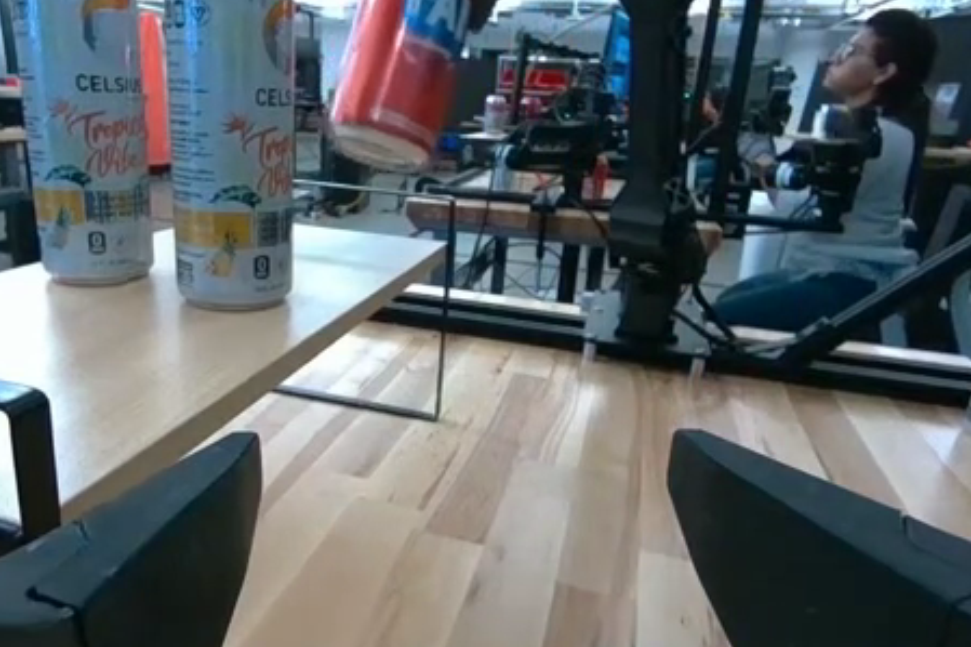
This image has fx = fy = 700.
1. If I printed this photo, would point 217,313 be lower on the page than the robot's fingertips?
No.
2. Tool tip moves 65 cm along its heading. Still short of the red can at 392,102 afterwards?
no
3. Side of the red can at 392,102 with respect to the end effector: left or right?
Going by the photo, left.
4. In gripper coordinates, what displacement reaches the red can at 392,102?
Move 2.1 cm left, 4.8 cm up and 31.2 cm forward.
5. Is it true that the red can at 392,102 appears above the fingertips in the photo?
Yes.
